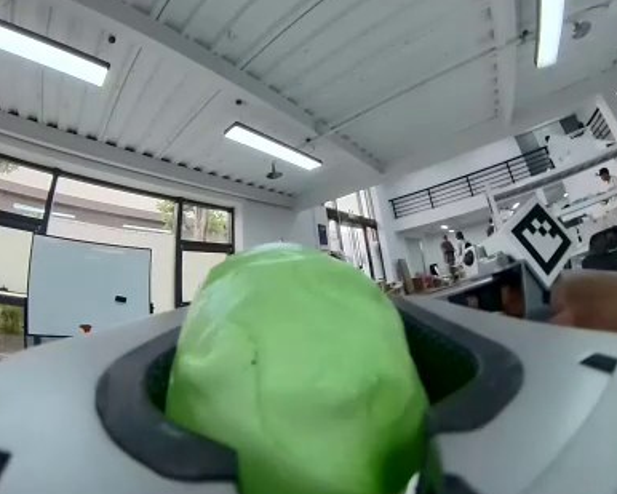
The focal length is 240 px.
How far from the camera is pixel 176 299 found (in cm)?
314.3

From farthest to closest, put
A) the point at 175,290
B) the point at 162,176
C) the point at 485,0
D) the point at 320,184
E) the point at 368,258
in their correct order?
the point at 368,258 → the point at 320,184 → the point at 175,290 → the point at 162,176 → the point at 485,0

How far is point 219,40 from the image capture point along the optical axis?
1.236 m

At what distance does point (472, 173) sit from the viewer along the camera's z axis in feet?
22.371

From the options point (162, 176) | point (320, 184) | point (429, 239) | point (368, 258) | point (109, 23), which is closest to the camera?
point (109, 23)

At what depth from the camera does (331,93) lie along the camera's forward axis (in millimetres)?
1954

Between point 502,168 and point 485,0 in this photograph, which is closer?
point 485,0

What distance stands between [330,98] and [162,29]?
1.576 meters

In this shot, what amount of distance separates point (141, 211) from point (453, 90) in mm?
4204

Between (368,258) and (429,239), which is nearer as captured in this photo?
(368,258)

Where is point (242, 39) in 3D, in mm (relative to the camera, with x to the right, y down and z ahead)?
(-486, -1444, 1257)

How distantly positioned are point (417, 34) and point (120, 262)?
136.04 inches

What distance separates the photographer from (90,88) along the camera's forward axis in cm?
137.2

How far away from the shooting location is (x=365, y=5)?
1.059 m

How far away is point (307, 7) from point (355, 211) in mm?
5491

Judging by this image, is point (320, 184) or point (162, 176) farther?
point (320, 184)

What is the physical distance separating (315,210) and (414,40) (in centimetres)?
433.1

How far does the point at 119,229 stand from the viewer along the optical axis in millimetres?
2698

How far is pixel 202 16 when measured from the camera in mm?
1020

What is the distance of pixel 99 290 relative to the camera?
1959 millimetres

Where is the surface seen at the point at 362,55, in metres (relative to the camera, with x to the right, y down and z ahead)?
(0.449, -1.519, 1.510)

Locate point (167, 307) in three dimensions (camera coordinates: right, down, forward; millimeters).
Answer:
(-1890, 896, 3070)

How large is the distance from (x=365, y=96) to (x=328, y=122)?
53.1 centimetres
